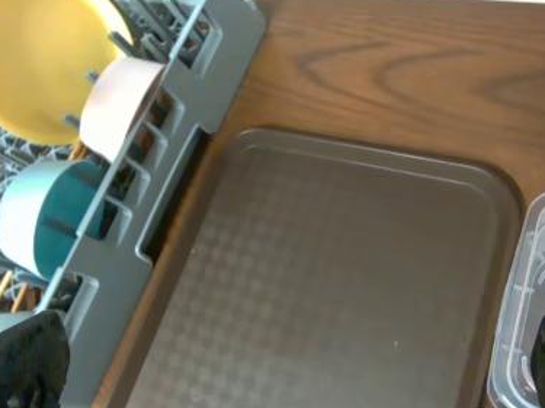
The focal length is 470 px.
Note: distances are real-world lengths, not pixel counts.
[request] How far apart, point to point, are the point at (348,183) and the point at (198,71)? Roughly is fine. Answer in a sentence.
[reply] It's about 0.19 m.
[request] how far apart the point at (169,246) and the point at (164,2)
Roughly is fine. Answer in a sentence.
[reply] That's roughly 0.26 m.
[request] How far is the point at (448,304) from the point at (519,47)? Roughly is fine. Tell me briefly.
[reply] 0.25 m
